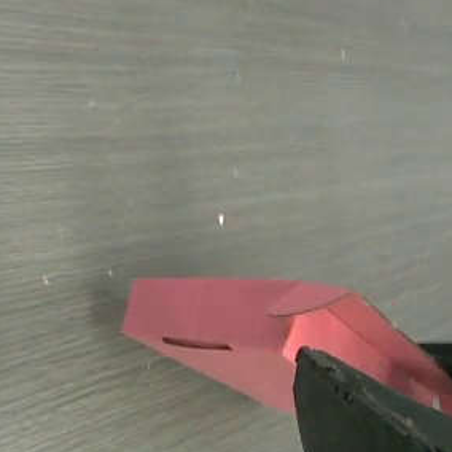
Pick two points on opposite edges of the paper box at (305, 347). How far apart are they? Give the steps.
True span ≈ 12.3 cm
Opposite edges: (124, 333), (432, 358)
Apparent span = √((432 - 124)² + (358 - 333)²) = 309 px
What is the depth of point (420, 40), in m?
0.492
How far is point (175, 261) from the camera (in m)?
0.316
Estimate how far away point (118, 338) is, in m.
0.292
